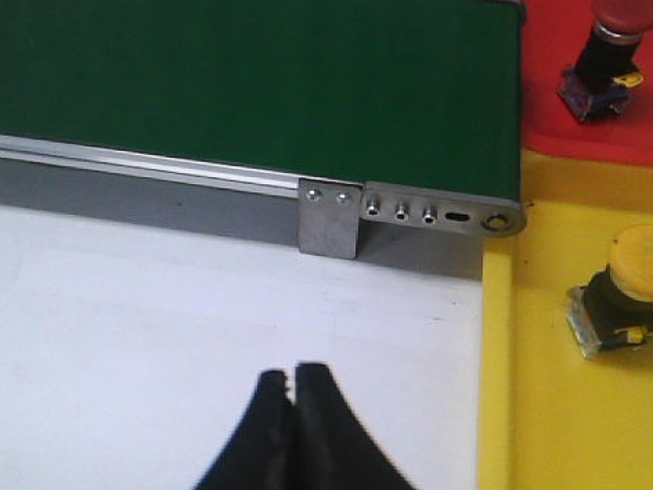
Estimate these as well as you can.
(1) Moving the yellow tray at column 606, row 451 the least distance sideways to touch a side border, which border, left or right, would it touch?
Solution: Right
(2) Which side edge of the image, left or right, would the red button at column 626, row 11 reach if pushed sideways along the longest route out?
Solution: Left
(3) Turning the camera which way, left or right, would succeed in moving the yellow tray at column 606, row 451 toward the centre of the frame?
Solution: Right
